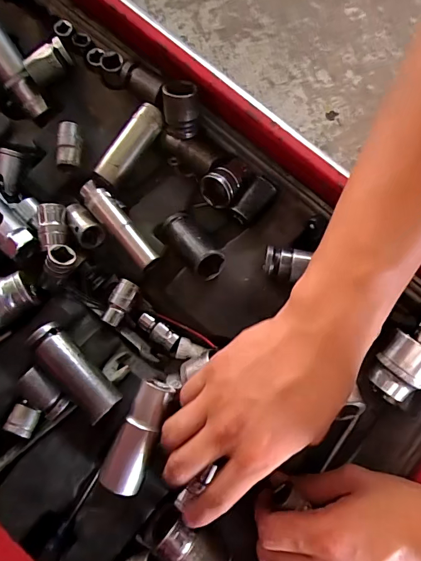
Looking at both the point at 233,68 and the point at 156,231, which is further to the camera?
the point at 233,68

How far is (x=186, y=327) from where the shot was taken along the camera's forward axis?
32.7cm

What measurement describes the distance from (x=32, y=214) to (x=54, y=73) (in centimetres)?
12.4

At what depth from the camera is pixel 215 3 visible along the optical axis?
1.147 meters

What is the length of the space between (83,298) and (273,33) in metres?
1.123

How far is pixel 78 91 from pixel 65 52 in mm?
31

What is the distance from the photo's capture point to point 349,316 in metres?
0.223

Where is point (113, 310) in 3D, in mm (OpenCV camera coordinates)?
(-78, 24, 316)

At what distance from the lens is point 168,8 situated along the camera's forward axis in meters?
1.162

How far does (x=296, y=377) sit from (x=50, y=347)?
0.177 m

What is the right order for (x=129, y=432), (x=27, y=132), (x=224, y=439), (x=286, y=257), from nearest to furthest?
(x=224, y=439) < (x=129, y=432) < (x=286, y=257) < (x=27, y=132)

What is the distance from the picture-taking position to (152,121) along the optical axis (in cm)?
33.8

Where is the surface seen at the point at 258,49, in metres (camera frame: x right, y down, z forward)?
(0.138, -0.663, 1.132)

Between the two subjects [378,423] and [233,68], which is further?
[233,68]

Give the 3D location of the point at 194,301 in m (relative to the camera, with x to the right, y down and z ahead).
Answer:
(-0.013, 0.017, 0.322)

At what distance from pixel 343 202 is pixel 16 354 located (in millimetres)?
263

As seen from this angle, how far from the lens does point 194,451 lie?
24.4 cm

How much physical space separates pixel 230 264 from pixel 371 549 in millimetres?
211

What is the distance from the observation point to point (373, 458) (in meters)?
0.301

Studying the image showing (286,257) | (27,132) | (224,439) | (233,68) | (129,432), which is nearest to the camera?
(224,439)

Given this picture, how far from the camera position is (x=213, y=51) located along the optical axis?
1130mm

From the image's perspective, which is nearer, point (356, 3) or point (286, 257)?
point (286, 257)

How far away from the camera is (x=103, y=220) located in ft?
1.058
